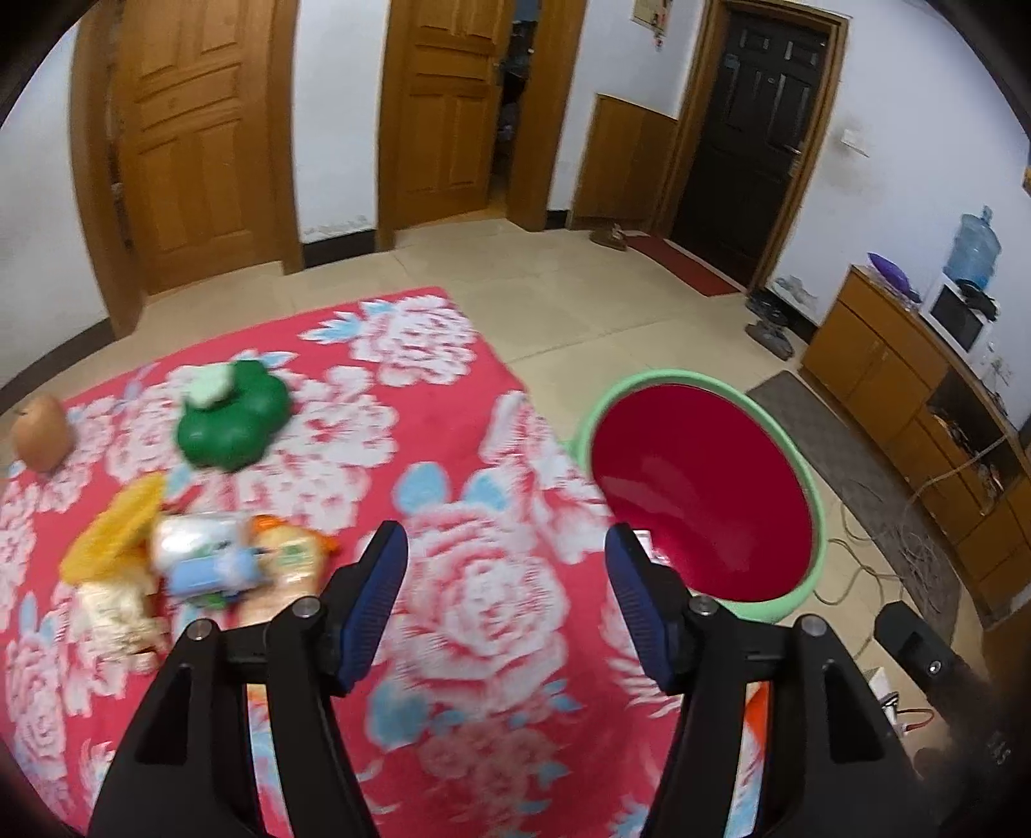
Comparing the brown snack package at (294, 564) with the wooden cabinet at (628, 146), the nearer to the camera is the brown snack package.
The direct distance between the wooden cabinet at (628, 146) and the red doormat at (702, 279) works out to 930 mm.
